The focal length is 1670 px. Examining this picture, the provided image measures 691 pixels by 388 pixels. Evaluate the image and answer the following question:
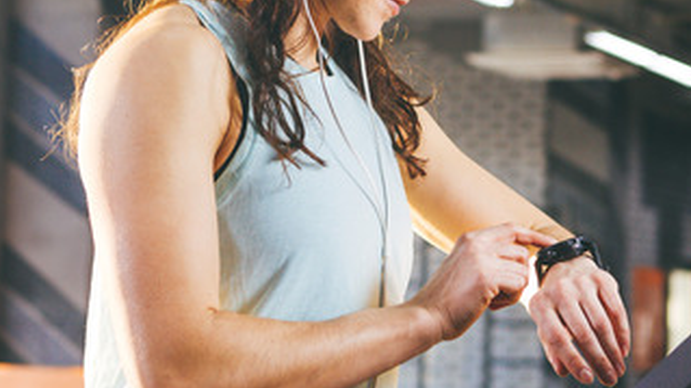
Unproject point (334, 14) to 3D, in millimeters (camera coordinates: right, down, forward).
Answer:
(-8, -140, 1296)

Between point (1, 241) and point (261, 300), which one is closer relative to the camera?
point (261, 300)

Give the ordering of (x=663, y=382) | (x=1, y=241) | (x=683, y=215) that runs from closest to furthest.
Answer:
1. (x=663, y=382)
2. (x=1, y=241)
3. (x=683, y=215)

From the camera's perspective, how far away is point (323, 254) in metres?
1.20

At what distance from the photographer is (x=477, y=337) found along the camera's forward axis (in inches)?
522

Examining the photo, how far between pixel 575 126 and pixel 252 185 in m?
12.3

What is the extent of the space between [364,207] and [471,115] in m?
12.2

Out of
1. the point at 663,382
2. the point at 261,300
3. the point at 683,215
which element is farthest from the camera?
the point at 683,215

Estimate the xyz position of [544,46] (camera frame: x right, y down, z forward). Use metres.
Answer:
(1.26, -0.93, 10.53)

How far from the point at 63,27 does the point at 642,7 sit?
18.7 ft

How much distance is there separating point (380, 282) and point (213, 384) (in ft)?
0.70

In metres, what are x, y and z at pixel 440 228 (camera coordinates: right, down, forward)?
(0.08, 0.03, 1.47)

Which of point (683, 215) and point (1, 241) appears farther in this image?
point (683, 215)

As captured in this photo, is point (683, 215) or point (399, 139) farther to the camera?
point (683, 215)

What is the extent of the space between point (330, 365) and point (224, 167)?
17cm

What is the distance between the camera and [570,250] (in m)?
1.17

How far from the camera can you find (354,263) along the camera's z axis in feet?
4.00

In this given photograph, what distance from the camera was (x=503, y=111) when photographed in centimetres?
1327

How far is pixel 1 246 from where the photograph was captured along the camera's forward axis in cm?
840

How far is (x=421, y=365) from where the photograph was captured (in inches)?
519

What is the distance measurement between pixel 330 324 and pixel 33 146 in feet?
24.3

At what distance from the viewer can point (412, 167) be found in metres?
1.42

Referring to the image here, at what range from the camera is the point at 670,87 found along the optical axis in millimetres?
14848
